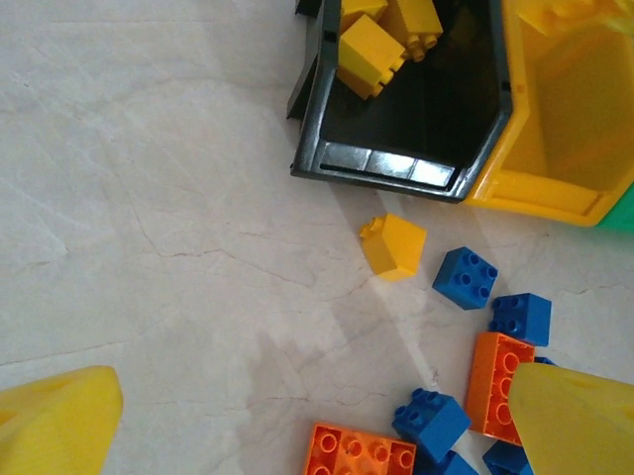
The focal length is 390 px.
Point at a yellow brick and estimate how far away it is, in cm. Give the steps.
Position in the image: (393, 245)
Endpoints: (380, 276), (400, 216)
Apparent size = √((400 − 380)² + (276 − 216)²) = 63 px
Actual size ≈ 4.1 cm
Depth = focal length × actual size / apparent size = 390 × 4.1 / 63 = 25.4 cm
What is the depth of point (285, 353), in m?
0.232
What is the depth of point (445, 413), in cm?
22.0
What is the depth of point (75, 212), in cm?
21.6
